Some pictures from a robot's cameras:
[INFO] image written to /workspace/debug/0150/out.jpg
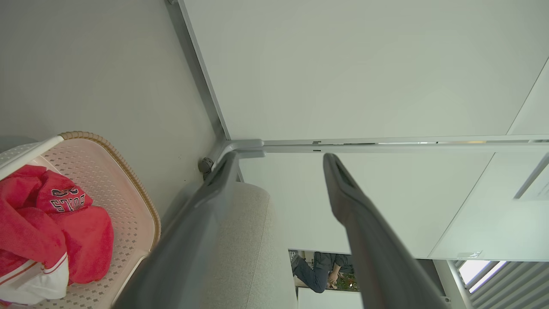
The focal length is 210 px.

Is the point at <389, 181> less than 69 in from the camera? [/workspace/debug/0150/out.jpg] Yep.
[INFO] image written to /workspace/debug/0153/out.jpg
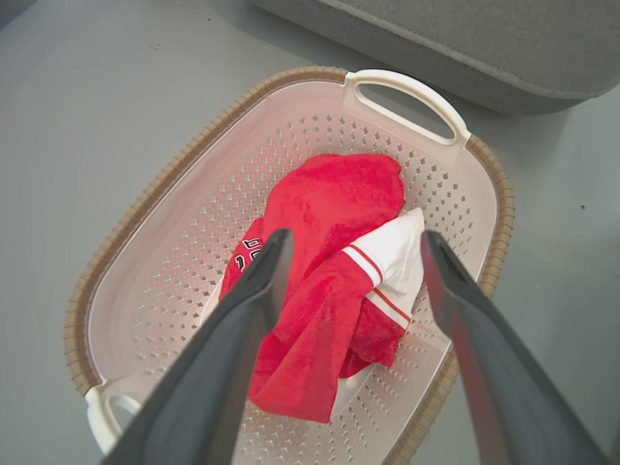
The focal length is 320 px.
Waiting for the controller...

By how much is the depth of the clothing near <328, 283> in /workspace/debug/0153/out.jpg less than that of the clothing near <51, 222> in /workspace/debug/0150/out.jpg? 1.8 in.
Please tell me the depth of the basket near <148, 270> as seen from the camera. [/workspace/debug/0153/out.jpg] ~9.9 in.
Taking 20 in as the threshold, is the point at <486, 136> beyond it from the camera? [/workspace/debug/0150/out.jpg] Yep.
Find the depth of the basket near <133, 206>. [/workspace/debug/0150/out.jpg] ~17.1 in.
